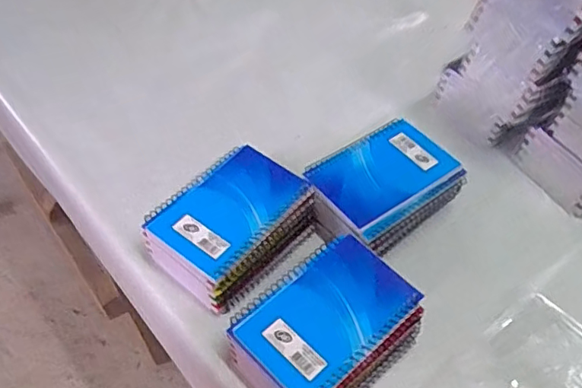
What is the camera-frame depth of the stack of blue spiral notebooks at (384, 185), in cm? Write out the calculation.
Edge pixels: (340, 218), (435, 142)
True size parallel to the image plane ~ 11.9 cm
Size in pixels = sqrt((435 - 340)**2 + (218 - 142)**2) = 122 px
Focal length ~ 540 px
Depth = focal length * true size / size in pixels = 540 * 11.9 / 122 = 52.7 cm
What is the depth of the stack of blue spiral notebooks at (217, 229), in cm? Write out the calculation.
Edge pixels: (286, 168), (176, 282)
True size parallel to the image plane ~ 14.6 cm
Size in pixels = sqrt((286 - 176)**2 + (282 - 168)**2) = 158 px
Depth = focal length * true size / size in pixels = 540 * 14.6 / 158 = 49.9 cm
